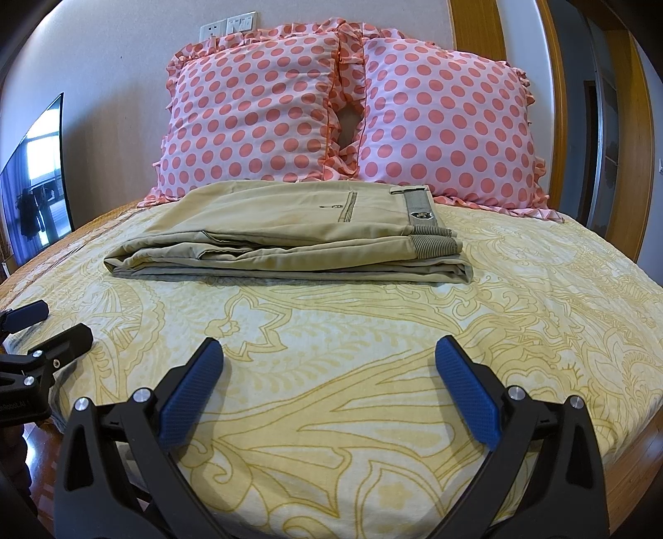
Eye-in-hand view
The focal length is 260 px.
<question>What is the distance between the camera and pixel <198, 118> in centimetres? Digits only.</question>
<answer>43.1</answer>
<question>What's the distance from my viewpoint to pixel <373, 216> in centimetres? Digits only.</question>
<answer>24.0</answer>
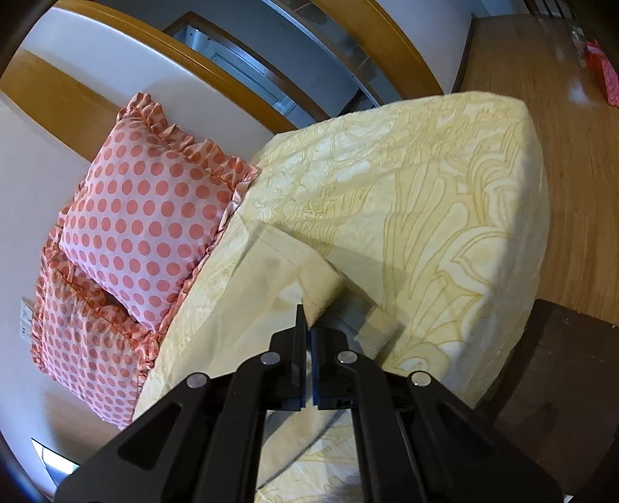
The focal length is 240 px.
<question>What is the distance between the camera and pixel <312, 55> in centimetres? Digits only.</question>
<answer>179.2</answer>
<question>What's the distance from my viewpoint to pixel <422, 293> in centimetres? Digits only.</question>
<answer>10.2</answer>
